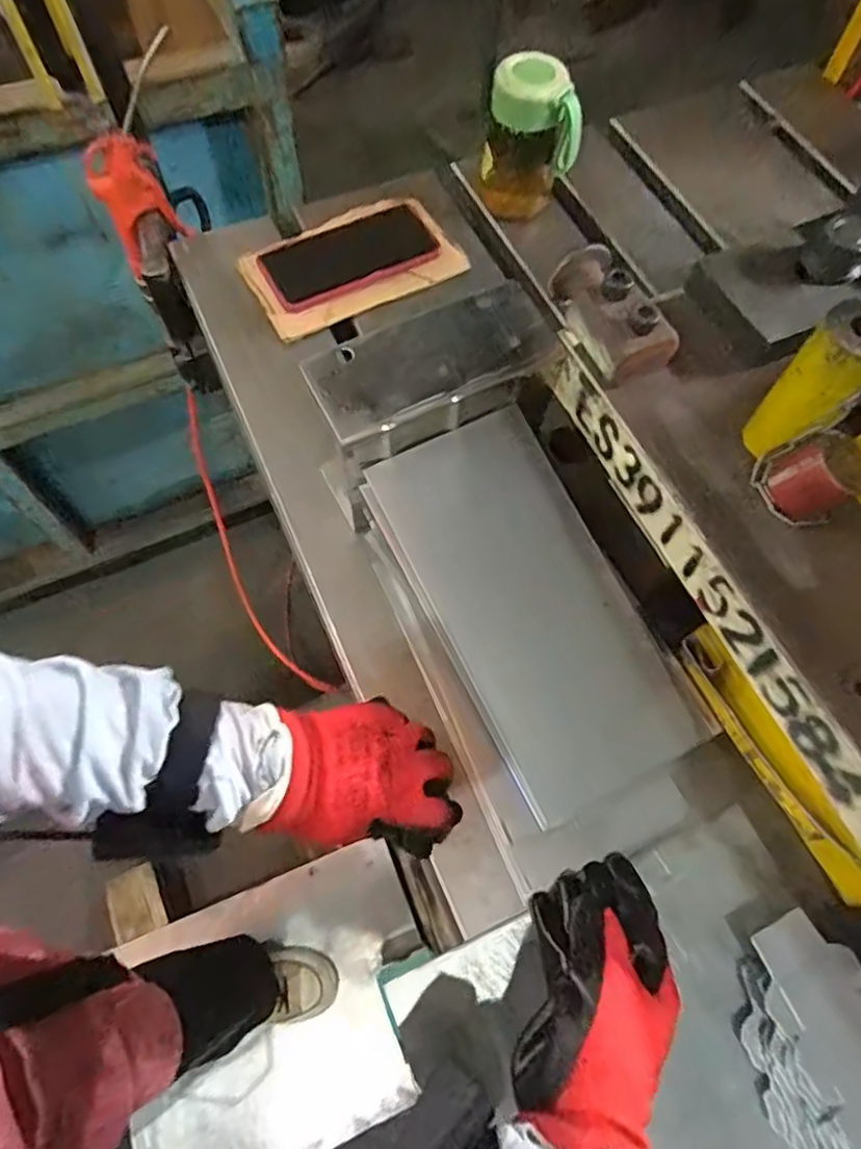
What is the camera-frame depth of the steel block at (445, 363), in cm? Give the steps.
Edges: (324, 418), (544, 317)
Actual size parallel to the image plane ≈ 16.3 cm
Apparent size = sqrt((544 - 324)^2 + (418 - 317)^2) = 242 px
Focal length ≈ 670 px
Distance from the camera = focal length * actual size / apparent size = 670 * 16.3 / 242 = 45.1 cm
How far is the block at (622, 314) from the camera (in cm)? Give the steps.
Edges: (570, 253), (654, 371)
Actual size parallel to the image plane ≈ 9.3 cm
Apparent size = sqrt((654 - 570)^2 + (371 - 253)^2) = 145 px
Distance from the camera = focal length * actual size / apparent size = 670 * 9.3 / 145 = 43.0 cm
